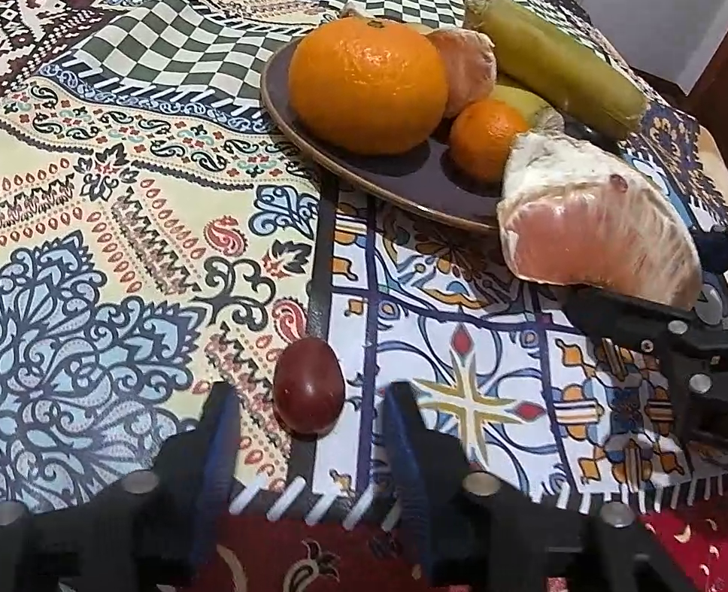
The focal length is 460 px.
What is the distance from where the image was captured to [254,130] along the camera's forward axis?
0.19m

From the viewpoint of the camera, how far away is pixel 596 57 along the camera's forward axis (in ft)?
0.62

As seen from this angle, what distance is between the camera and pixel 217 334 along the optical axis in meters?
0.13

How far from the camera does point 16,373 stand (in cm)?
10.1

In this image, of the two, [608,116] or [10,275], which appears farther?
[608,116]

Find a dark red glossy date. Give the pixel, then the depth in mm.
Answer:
(310,387), 118 mm

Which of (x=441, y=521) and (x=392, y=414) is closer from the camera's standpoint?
(x=441, y=521)

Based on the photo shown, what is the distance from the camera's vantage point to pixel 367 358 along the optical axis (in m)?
0.14

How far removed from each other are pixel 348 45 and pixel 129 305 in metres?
0.12

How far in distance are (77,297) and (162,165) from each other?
6.4 cm

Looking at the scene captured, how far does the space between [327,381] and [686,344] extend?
0.11m

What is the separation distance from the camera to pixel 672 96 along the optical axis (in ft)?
5.83

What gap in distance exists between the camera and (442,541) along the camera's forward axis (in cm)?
6.8

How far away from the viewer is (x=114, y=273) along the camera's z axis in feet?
0.44

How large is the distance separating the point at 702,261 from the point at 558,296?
78mm

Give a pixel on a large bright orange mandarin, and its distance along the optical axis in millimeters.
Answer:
[368, 84], 154 millimeters

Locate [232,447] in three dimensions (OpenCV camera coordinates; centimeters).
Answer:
(-3.1, 3.7, 10.3)

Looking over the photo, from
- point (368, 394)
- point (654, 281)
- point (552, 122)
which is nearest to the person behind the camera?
point (368, 394)

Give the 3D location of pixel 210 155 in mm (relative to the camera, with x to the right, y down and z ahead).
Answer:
(-61, -56, 172)
